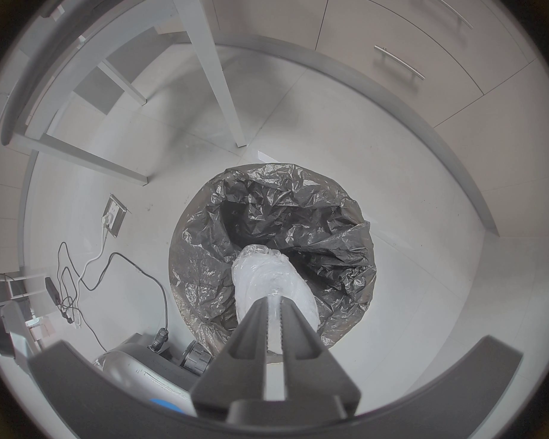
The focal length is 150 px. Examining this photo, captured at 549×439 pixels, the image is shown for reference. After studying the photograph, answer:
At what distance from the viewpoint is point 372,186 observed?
0.416 metres

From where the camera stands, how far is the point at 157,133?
0.403m

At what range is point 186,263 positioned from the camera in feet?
0.467

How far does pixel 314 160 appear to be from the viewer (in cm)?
41.5

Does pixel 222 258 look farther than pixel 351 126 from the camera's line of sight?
No

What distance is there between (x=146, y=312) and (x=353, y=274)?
0.616 meters

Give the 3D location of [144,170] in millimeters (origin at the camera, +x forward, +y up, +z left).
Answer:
(395, 161, 425)

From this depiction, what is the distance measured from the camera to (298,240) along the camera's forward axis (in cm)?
18.9

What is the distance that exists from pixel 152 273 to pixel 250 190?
45.3cm

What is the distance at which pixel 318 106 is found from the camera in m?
0.425

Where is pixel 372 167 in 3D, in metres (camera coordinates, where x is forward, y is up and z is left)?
(0.420, 0.161, -0.304)

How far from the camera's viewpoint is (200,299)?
13.6 cm

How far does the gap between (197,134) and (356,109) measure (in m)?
0.536

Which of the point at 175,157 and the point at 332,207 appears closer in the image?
the point at 332,207

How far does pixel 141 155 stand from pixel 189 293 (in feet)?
1.753

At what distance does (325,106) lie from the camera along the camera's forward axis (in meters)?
0.426

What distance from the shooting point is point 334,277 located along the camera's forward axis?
17.7 cm

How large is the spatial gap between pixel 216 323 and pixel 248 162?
0.381 metres

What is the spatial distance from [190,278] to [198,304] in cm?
2.8

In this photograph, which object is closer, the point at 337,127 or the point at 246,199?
the point at 246,199

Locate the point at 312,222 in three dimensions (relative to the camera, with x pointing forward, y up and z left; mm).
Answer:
(180, -3, -45)
